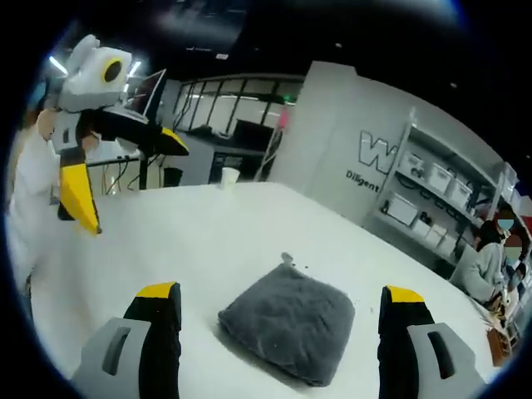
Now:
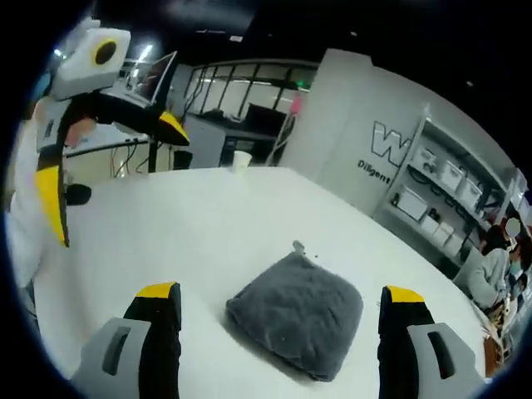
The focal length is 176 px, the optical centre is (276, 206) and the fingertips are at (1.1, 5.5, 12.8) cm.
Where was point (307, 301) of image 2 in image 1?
[297, 310]
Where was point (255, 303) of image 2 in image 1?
[246, 314]
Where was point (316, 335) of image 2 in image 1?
[308, 341]
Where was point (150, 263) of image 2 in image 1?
[145, 275]
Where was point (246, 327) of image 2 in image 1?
[239, 337]
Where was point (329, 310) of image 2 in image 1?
[320, 317]
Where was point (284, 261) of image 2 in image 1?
[274, 273]
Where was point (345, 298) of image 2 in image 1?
[335, 306]
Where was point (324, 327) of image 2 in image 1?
[316, 333]
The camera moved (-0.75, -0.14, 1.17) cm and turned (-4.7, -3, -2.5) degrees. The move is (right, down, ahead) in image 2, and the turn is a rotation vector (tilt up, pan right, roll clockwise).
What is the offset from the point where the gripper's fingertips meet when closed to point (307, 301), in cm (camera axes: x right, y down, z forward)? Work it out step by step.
In image 1: (297, 310)
Lens distortion: too large to triangulate
Depth ≈ 22.3 cm
Right of the camera ≈ 4.6 cm
Down from the camera ≈ 13.5 cm
From the fingertips = (right, down, depth) − fingertips = (4.6, 13.5, 22.3) − (1.1, 5.5, 12.8) = (3.5, 8.0, 9.5) cm
Between the fingers? no
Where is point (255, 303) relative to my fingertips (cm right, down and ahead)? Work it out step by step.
In image 1: (246, 314)
Lens distortion: too large to triangulate
Depth ≈ 19.5 cm
Right of the camera ≈ -2.5 cm
Down from the camera ≈ 12.1 cm
From the fingertips = (right, down, depth) − fingertips = (-2.5, 12.1, 19.5) − (1.1, 5.5, 12.8) = (-3.6, 6.6, 6.7) cm
Between the fingers? no
